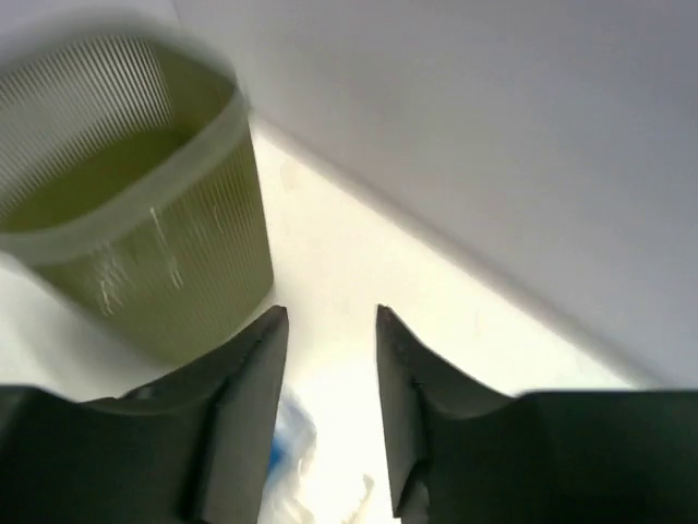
Point [603, 383] or point [260, 119]: which one is nearer the camera? Return JSON.
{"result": "point [603, 383]"}

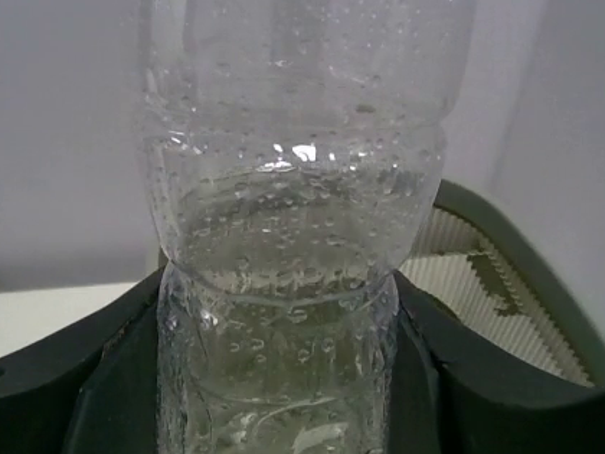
Point [461, 127] or point [514, 229]: which one is nearer the camera? Return JSON.
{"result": "point [514, 229]"}

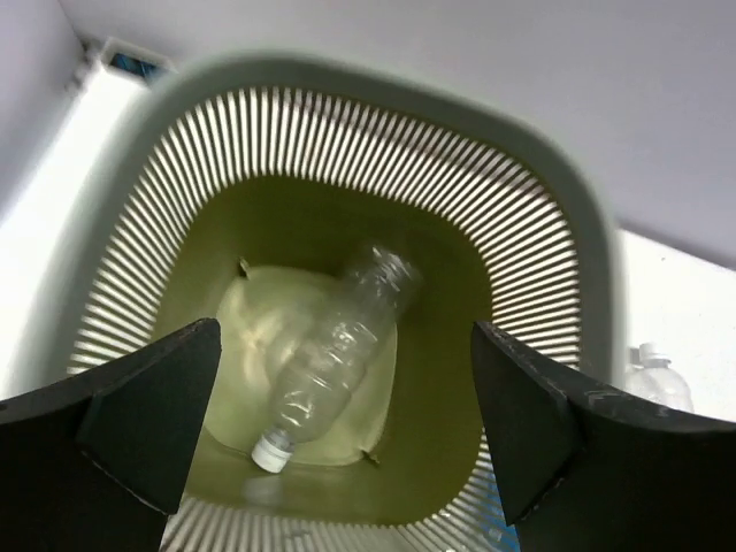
Point [524, 393] or point [414, 266]: which one is nearer the camera? Return JSON.
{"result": "point [524, 393]"}

